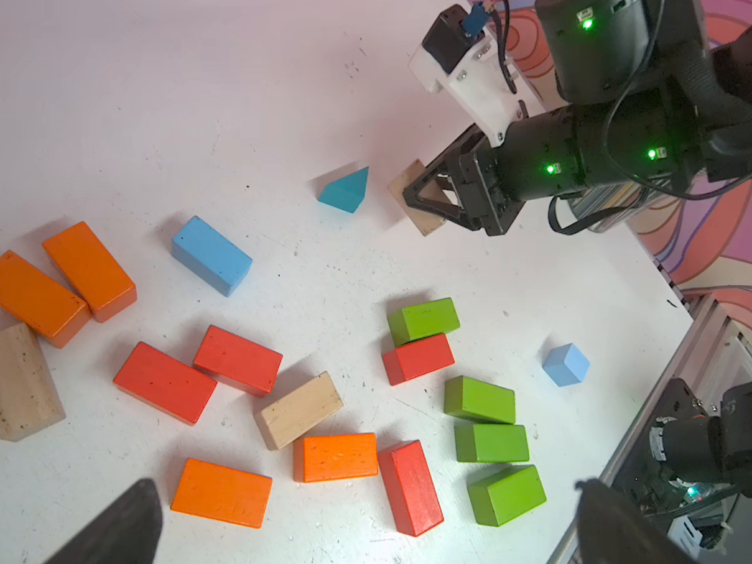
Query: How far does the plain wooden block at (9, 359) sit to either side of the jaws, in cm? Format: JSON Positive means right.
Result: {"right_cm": -21.4}
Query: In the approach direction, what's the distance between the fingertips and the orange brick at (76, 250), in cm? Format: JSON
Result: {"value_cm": 20.3}
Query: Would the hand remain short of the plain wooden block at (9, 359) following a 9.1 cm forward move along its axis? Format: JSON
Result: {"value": true}
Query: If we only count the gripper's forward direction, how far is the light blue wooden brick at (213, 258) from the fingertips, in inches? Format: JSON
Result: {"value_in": 9.4}
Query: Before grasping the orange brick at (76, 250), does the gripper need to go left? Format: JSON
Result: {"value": true}
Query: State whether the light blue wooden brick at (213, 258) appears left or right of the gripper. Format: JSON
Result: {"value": "left"}
